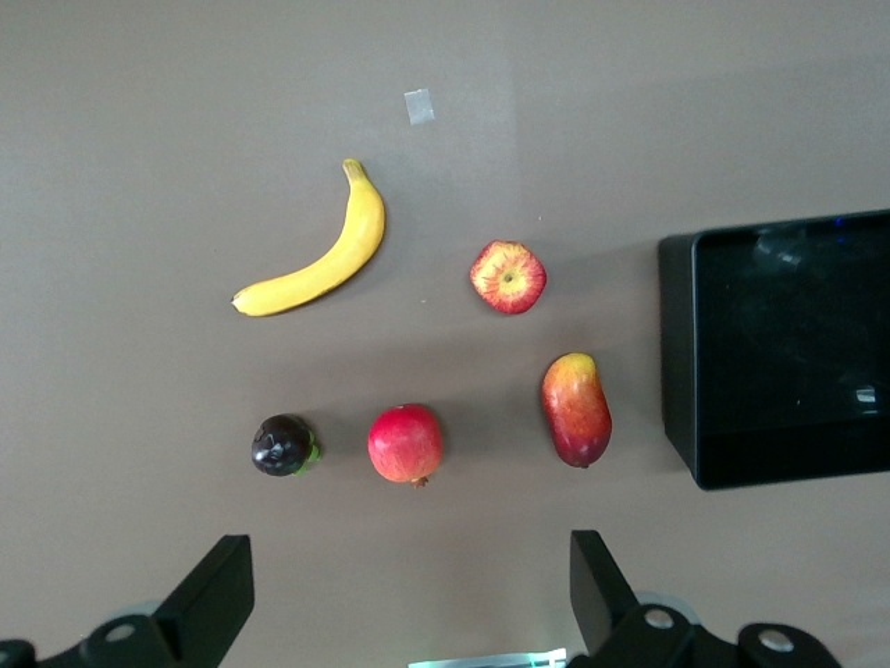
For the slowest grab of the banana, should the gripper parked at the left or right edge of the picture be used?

Right

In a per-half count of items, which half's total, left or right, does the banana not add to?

Right

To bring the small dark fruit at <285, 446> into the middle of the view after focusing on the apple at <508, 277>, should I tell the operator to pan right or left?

Left

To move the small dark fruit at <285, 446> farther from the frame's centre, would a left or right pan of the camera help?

Right

